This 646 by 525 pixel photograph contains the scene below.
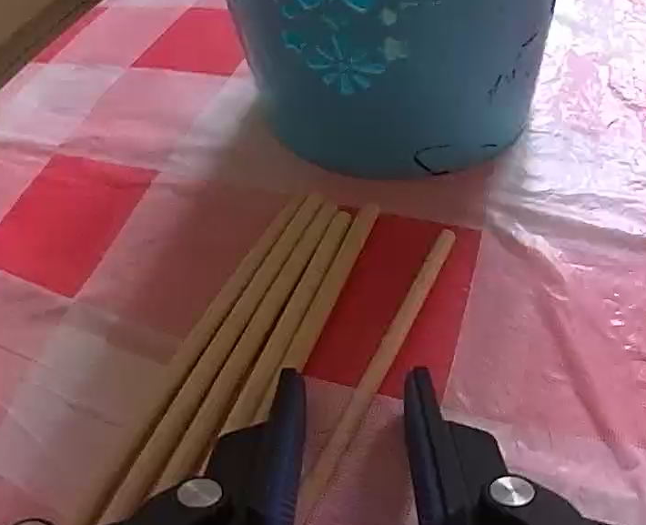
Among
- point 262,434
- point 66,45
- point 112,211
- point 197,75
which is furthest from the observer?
point 66,45

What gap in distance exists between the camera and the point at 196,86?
0.716 feet

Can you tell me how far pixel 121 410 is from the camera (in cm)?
13.6

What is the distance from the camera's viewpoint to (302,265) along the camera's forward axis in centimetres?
15.6

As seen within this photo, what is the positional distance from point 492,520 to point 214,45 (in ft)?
0.737

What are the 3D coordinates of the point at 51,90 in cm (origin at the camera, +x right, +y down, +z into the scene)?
(-12.9, -8.0, 23.4)

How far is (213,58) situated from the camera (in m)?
0.230

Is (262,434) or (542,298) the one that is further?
(542,298)

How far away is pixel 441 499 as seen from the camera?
0.076 m

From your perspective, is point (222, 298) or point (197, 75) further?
point (197, 75)

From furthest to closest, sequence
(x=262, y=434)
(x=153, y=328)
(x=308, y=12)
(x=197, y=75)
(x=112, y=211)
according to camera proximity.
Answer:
(x=197, y=75) > (x=112, y=211) > (x=153, y=328) > (x=308, y=12) > (x=262, y=434)

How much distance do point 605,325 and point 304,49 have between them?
108 mm

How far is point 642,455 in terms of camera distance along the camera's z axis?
110 mm

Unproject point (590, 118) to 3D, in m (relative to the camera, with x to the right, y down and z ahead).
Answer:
(0.096, -0.052, 0.181)

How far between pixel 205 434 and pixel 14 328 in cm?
7.5

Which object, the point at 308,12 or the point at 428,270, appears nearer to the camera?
the point at 308,12

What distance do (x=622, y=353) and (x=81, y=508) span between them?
141mm

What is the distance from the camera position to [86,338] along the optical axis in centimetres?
15.0

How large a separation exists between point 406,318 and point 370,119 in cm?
5.7

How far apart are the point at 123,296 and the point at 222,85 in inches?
3.96

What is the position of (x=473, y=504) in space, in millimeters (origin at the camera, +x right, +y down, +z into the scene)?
(22, 36, 75)

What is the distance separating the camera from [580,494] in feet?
0.354

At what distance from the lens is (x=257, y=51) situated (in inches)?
6.21
